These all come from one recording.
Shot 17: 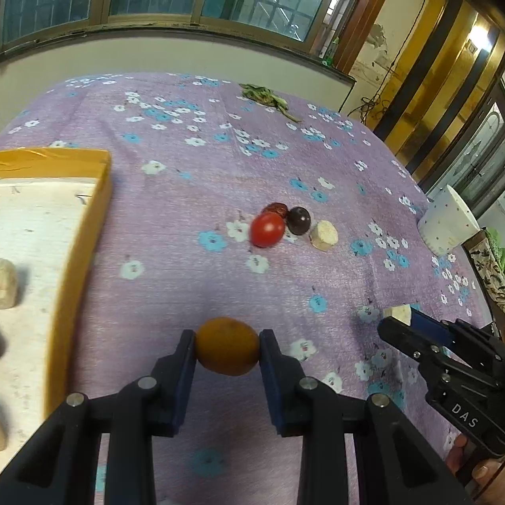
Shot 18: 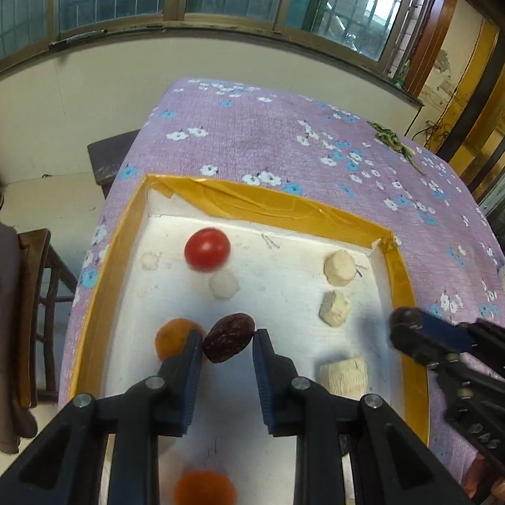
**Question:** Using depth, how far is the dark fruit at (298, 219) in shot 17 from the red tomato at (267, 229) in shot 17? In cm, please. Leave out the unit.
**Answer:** 4.6

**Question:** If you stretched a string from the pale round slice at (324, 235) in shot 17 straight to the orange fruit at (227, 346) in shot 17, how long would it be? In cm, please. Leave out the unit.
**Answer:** 16.9

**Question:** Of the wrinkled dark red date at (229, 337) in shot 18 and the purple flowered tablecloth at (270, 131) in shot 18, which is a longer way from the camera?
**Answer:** purple flowered tablecloth

